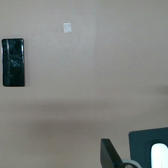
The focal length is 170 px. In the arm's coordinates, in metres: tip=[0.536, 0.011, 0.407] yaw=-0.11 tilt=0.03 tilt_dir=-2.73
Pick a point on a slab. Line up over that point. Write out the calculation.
Slab: pixel (13, 62)
Going straight down, the gripper lands at: (61, 82)
Offset right in the image ≈ -0.156 m
Offset up in the image ≈ 0.071 m
Image right, in the arm's axes = (cos(yaw), sin(yaw)) = (cos(-0.11), sin(-0.11)) = (0.994, -0.110)
Image up, in the arm's axes = (-sin(yaw), cos(yaw)) = (0.110, 0.994)
Move = offset right · image right + offset up · image up = -0.156 · (0.994, -0.110) + 0.071 · (0.110, 0.994) = (-0.147, 0.088) m
Goal = tip + move = (0.536, 0.011) + (-0.147, 0.088) = (0.389, 0.099) m
Length of the move = √((-0.147)² + 0.088²) = 0.171 m
Lined up to begin with (within 0.02 m)? 0.171 ≥ 0.02, so no
